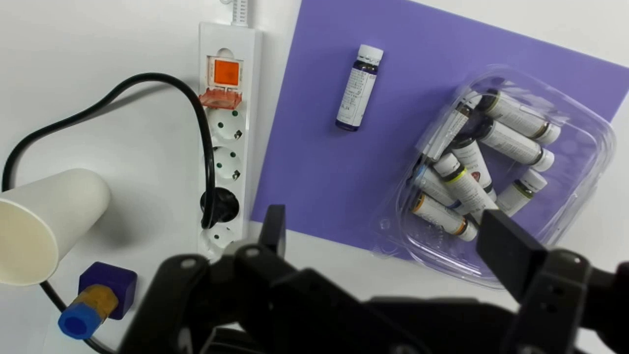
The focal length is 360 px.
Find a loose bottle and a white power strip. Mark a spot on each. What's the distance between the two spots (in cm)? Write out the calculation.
Loose bottle: pixel (358, 91), depth: about 33.4 cm
White power strip: pixel (228, 132), depth: about 34.8 cm
Offset in the image plane: about 12.9 cm
Depth offset = 34.8 - 33.4 = 1.4 cm
Total distance = sqrt(offset in the image plane^2 + depth offset^2) = sqrt(12.9^2 + 1.4^2) = 13.0 cm
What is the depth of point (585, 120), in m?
0.36
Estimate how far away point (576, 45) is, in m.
0.34
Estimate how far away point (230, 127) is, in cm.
34.6
